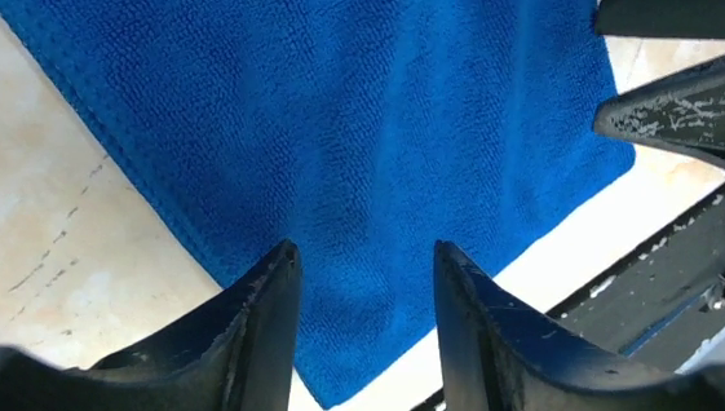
Figure out the depth difference between the spot at <584, 110> and the closer spot at <20, 84>
The range offset of the spot at <584, 110> beyond the spot at <20, 84> is 7.8 centimetres.

Figure out the depth difference between the spot at <155, 176> and the closer spot at <206, 381>
The range offset of the spot at <155, 176> beyond the spot at <206, 381> is 7.7 centimetres.

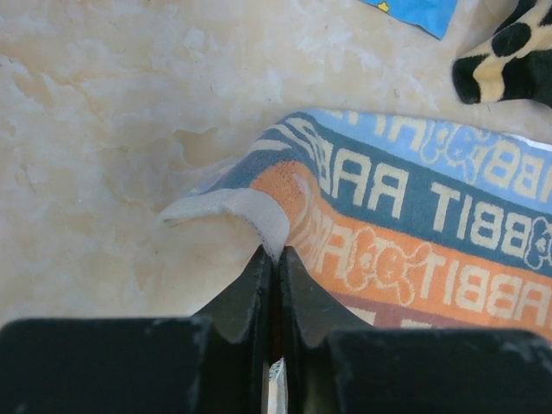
Figure out the depth difference between the spot at <484, 280> and the closer spot at <125, 264>
The range offset of the spot at <484, 280> beyond the spot at <125, 264> is 9.4 centimetres.

Figure out the depth difference between the spot at <452, 159> and the closer spot at <170, 279>
The range offset of the spot at <452, 159> beyond the spot at <170, 279> is 7.0 centimetres.

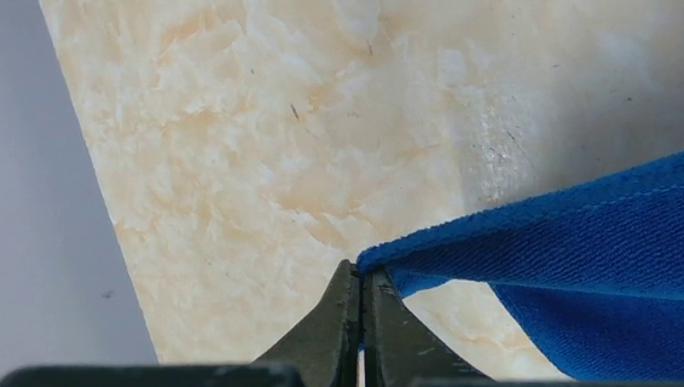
Figure out the depth difference between the spot at <67, 61> and the closer spot at <642, 180>
The range offset of the spot at <67, 61> beyond the spot at <642, 180> is 24.1 centimetres.

Figure out the depth difference between the spot at <597, 32> and the closer spot at <682, 217>
The range offset of the spot at <597, 32> beyond the spot at <682, 217> is 3.3 centimetres.

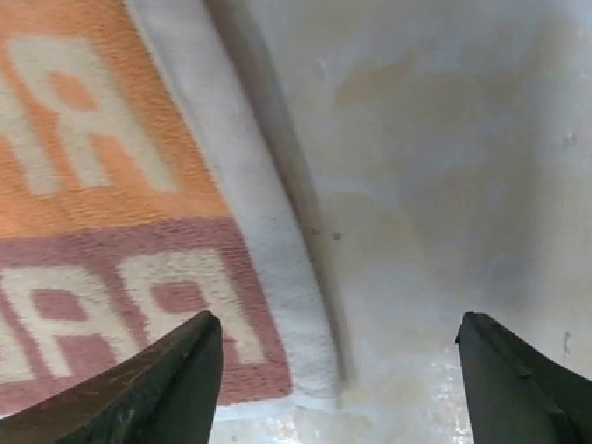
Figure out the depth difference between the spot at <316, 231> and the closer spot at <549, 189>
The range offset of the spot at <316, 231> beyond the spot at <549, 189> is 2.2 centimetres.

Figure out the depth difference between the spot at <330, 408> and the closer spot at <589, 443>
The range offset of the spot at <330, 408> beyond the spot at <589, 443> is 11.7 centimetres.

